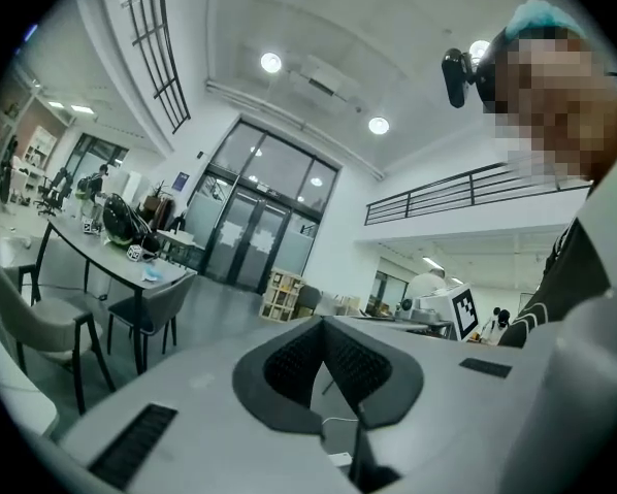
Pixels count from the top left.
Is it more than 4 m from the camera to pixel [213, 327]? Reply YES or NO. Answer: NO
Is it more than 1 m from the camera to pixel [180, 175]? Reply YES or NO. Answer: YES
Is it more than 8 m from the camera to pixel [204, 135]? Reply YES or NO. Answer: NO
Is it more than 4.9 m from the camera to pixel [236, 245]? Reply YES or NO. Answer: NO
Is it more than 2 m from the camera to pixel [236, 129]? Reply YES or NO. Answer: YES
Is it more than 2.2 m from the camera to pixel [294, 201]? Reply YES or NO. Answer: YES
